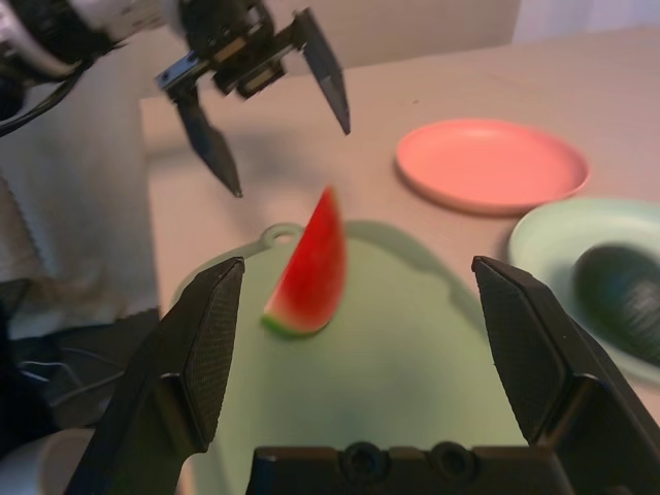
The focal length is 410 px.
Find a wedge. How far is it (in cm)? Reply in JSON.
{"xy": [309, 270], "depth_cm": 26.6}
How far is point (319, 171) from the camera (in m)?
0.454
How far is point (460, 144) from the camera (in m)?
0.470
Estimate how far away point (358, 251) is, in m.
0.345
